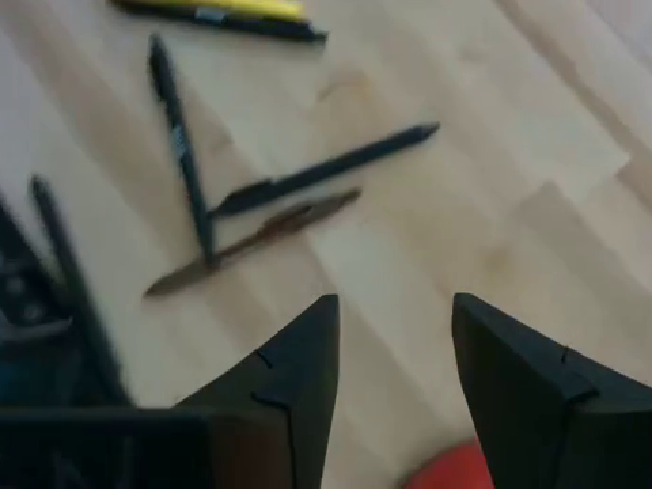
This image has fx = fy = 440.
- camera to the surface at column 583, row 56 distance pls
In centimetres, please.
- about 25.0 centimetres
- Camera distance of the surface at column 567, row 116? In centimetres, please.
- about 24.9 centimetres
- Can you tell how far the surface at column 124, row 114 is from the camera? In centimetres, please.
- about 29.4 centimetres
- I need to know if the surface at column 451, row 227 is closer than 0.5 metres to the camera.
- yes
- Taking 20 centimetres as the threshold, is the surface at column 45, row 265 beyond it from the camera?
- yes
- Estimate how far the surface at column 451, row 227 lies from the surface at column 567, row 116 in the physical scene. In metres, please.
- about 0.095 metres
